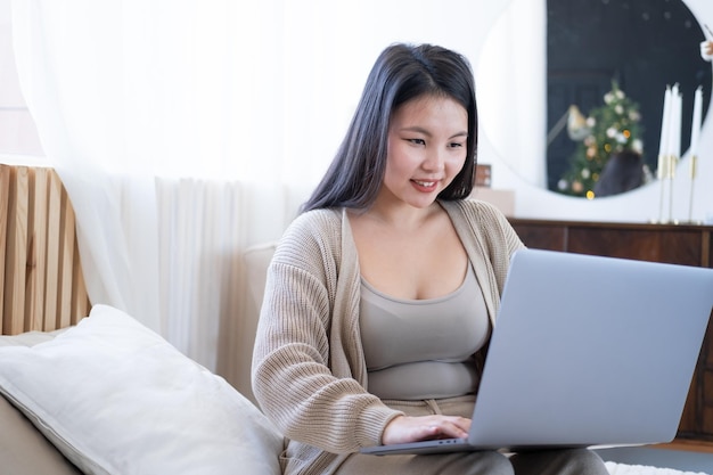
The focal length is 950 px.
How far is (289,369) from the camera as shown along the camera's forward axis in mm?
1456

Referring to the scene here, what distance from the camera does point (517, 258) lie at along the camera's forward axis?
3.70 ft

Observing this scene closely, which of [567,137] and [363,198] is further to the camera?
[567,137]

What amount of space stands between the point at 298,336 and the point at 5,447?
46 centimetres

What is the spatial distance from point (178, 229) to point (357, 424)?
41.9 inches

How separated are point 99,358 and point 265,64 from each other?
1.37m

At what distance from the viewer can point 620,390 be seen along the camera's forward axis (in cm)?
126

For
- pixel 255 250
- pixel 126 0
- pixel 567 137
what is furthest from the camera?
pixel 567 137

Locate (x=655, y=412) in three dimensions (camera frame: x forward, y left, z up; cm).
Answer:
(133, -42, -24)

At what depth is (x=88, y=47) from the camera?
192 cm

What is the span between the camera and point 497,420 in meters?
1.16

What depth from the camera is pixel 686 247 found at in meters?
3.08

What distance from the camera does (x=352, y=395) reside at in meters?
1.41

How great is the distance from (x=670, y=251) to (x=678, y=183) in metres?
0.52

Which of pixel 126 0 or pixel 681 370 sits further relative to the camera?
pixel 126 0

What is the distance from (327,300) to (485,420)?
0.50 metres

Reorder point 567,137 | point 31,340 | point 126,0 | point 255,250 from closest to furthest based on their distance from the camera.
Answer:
point 31,340
point 126,0
point 255,250
point 567,137

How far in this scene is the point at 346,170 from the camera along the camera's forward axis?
1751mm

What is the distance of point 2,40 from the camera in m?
1.76

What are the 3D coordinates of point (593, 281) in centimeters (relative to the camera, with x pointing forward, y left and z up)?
(118, -29, -5)

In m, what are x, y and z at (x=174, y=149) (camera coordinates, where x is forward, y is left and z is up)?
(2.31, 0.44, 0.21)

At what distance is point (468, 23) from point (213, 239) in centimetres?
171

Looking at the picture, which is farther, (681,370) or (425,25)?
(425,25)
